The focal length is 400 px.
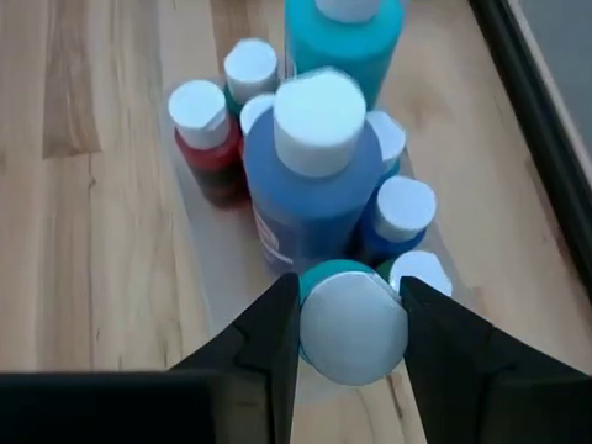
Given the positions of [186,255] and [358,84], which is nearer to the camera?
[358,84]

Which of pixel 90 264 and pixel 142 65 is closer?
pixel 90 264

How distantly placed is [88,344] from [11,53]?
238 mm

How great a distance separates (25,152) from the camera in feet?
0.964

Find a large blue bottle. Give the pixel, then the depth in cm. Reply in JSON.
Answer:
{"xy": [312, 173], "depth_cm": 13.2}

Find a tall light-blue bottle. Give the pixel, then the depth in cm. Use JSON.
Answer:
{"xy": [343, 35], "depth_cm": 15.8}

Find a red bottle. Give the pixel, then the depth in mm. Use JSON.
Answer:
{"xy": [205, 141], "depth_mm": 201}

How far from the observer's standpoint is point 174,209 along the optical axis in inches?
11.08

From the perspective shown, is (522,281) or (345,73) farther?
(522,281)

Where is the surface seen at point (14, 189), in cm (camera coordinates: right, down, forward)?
(-19.4, -2.3, 28.4)

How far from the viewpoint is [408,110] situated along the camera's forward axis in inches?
12.31

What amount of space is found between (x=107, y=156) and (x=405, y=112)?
0.737ft

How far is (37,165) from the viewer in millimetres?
291

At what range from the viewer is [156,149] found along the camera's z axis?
29.7 cm

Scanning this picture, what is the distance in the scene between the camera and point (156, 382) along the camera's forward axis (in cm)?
3.6

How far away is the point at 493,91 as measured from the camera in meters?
0.321

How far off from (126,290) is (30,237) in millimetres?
76

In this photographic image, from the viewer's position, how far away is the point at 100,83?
12.40 inches

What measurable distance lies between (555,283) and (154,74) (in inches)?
13.13

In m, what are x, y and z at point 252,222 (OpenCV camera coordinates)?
(-0.030, 0.000, 0.279)
